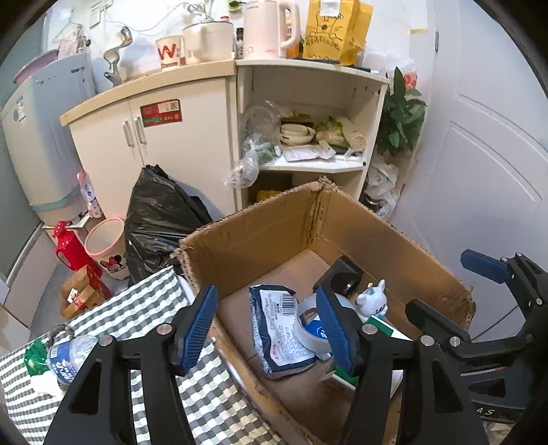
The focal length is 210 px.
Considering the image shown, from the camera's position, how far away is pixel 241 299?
1.029ft

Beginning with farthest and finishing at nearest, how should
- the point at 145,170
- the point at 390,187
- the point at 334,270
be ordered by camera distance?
the point at 390,187, the point at 145,170, the point at 334,270

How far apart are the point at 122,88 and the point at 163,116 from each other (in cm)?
19.0

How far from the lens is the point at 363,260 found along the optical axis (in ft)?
0.95

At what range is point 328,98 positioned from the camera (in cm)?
80.3

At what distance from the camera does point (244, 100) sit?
56.5 centimetres

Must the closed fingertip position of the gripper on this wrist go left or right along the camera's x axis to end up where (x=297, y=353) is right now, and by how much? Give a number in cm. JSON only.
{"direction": "right", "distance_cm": 3.8}

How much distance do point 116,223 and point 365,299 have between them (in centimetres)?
101.7

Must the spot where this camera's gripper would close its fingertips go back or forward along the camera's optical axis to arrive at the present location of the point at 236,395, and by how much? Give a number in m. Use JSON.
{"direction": "forward", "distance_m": 0.043}

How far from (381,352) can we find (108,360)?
101 mm

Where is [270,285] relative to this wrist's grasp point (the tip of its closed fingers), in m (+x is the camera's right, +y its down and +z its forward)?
(0.005, 0.030, 0.135)

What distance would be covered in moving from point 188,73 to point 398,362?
669 millimetres

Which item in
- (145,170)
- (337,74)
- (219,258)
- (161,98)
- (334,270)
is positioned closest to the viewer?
(219,258)

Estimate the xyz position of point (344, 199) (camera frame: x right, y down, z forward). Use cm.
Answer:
(10.9, -5.0, 27.5)

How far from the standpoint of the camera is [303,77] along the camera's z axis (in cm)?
74.4

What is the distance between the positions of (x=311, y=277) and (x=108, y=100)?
788 mm

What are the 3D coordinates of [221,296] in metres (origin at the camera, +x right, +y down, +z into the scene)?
(-0.067, 0.093, 0.306)

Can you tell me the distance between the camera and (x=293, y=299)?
27.7 cm

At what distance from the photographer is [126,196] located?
739 mm

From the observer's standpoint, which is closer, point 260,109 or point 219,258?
point 219,258

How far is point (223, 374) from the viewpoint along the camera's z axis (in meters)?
0.19

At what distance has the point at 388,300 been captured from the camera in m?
0.27

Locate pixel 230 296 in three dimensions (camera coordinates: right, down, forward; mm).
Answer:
(-55, 96, 316)

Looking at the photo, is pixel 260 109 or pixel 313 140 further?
pixel 313 140

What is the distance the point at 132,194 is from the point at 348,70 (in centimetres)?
80.4

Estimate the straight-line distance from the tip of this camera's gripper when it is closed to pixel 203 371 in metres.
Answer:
0.15

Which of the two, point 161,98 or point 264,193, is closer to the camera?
point 161,98
